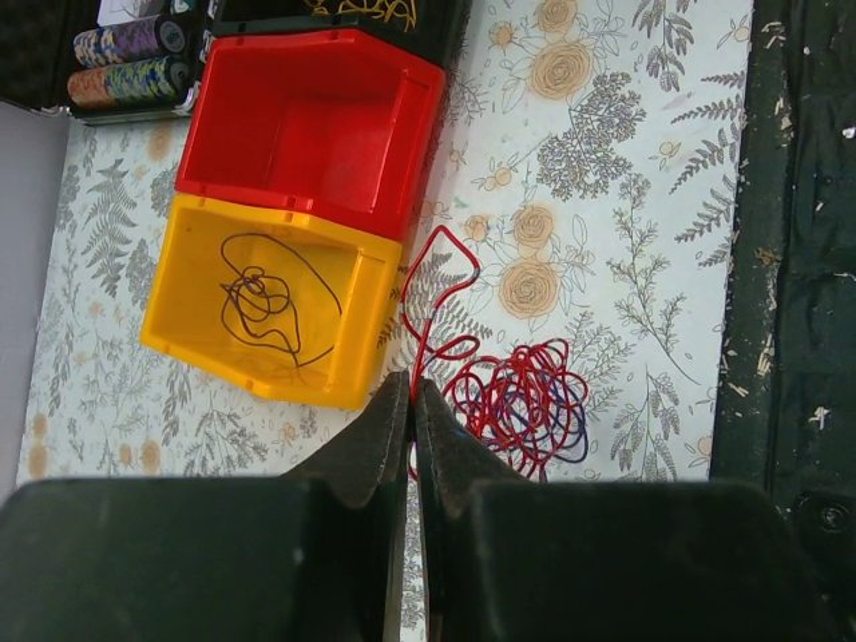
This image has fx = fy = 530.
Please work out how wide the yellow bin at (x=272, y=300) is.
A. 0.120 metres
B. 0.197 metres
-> A. 0.120 metres
